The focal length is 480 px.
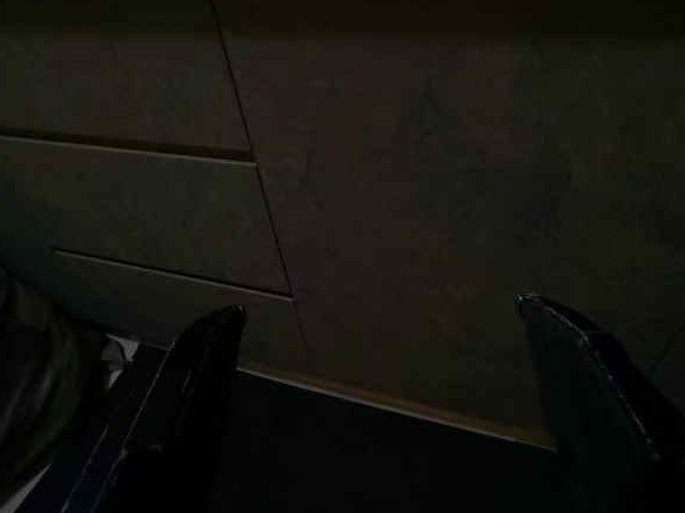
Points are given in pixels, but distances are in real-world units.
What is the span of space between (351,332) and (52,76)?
1.606 feet

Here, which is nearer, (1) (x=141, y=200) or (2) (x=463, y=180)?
(2) (x=463, y=180)

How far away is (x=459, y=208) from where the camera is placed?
47.4cm

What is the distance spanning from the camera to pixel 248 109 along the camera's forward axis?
0.441 metres

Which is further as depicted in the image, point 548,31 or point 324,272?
point 324,272

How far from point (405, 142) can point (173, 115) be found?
23.6 cm

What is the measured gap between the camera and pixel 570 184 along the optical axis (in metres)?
0.411

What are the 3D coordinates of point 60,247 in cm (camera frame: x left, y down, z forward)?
(45.9, -1.6, 76.5)

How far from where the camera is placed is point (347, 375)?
2.685 ft

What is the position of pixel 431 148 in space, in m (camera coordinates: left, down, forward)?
(-0.083, -0.100, 0.431)

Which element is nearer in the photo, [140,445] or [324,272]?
[140,445]

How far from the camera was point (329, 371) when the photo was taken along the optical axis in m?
0.828

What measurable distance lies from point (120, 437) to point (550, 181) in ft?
1.380

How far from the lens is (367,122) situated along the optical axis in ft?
1.390

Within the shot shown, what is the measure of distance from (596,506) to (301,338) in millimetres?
695

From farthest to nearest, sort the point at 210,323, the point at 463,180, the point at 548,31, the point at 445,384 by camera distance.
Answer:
the point at 445,384 > the point at 463,180 > the point at 548,31 > the point at 210,323

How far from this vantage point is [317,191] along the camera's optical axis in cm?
50.5

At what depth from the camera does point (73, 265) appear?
800 mm

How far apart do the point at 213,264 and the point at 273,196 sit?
0.199 metres

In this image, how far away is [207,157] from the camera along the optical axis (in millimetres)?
509

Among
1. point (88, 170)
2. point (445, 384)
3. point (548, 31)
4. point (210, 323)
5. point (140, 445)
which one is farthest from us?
point (445, 384)

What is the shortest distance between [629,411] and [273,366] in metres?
0.847

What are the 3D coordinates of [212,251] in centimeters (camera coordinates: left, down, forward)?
(17.9, -0.8, 64.9)
